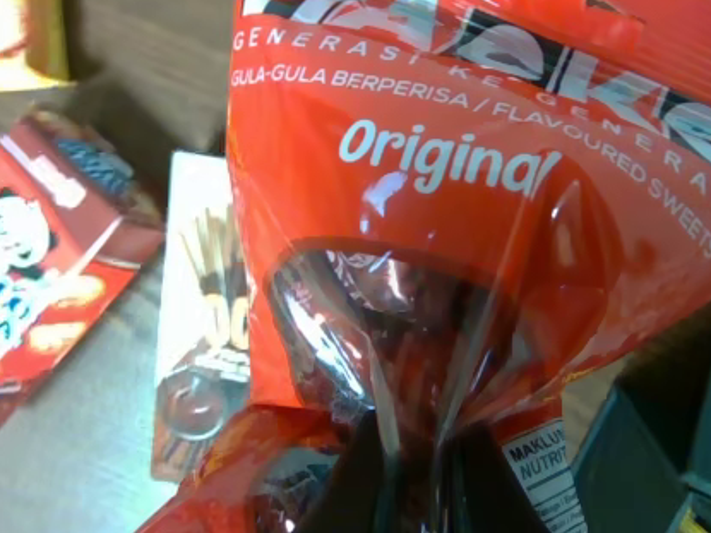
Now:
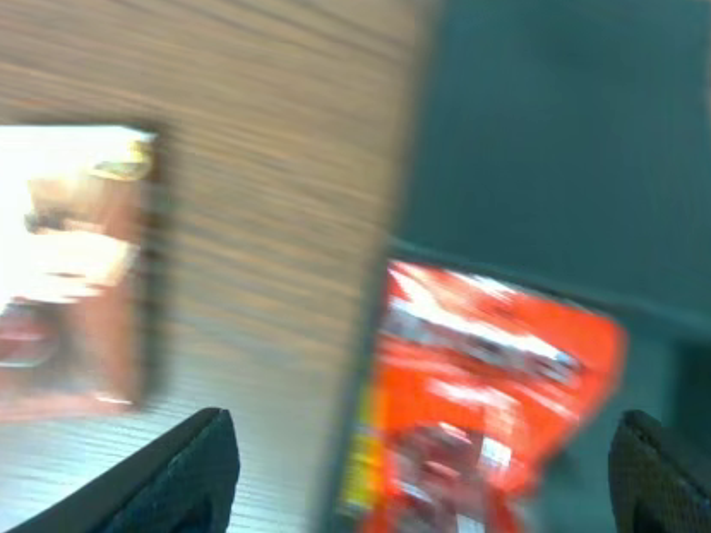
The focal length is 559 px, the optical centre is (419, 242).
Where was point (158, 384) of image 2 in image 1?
hidden
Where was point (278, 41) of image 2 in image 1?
hidden
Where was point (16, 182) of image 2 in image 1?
[201, 230]
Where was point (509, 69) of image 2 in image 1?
out of view
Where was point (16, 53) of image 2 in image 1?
[207, 32]
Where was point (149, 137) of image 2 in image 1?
hidden
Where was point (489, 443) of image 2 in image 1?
out of view
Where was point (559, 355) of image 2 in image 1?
out of view
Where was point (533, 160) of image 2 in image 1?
out of view
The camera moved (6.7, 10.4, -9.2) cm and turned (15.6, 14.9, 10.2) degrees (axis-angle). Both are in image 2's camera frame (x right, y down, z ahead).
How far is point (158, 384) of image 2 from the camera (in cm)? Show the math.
In image 1: hidden, so can't triangulate
Depth ~ 30.3 cm
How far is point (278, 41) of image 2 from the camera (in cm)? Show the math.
In image 1: hidden, so can't triangulate
Depth ~ 34.2 cm
